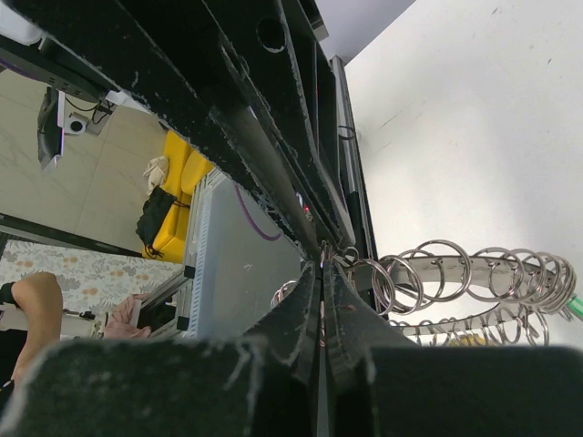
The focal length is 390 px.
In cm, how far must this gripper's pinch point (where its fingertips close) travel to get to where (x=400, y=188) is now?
39.7

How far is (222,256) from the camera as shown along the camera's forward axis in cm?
86.4

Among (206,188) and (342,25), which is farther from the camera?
(206,188)

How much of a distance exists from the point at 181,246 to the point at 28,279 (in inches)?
59.37

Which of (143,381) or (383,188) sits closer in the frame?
(143,381)

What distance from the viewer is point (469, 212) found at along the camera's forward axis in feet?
1.38

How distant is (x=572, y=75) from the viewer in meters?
0.38

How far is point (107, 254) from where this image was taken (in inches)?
101.04

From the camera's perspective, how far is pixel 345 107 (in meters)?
0.69

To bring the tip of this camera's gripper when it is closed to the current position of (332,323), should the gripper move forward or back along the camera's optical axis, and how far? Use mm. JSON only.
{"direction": "back", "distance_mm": 61}

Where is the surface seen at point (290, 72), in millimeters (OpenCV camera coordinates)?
(0, -43, 117)

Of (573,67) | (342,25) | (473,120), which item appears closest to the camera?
(573,67)

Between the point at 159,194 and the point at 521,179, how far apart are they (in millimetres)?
2548

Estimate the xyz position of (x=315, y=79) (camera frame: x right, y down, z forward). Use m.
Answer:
(0.010, -0.055, 0.154)

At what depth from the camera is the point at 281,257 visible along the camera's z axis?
68.5cm

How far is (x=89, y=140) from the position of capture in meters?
2.86

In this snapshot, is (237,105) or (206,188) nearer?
(237,105)

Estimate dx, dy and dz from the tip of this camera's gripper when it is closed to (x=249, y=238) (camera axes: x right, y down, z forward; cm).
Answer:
(-9.5, 2.0, 65.2)

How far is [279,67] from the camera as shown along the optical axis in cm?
11.6

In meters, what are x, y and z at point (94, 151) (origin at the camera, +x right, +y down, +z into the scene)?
(-1.359, -0.464, 2.848)

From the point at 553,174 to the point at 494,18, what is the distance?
25.6 cm

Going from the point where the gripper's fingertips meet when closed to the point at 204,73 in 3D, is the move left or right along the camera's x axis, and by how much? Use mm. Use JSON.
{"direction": "left", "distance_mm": 38}

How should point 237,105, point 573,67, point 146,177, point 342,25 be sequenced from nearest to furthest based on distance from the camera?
point 237,105 → point 573,67 → point 342,25 → point 146,177

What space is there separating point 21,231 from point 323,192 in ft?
9.15

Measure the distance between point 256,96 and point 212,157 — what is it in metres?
0.02

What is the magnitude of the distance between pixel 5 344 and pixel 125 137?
92.76 inches

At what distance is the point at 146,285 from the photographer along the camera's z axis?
255.8 centimetres
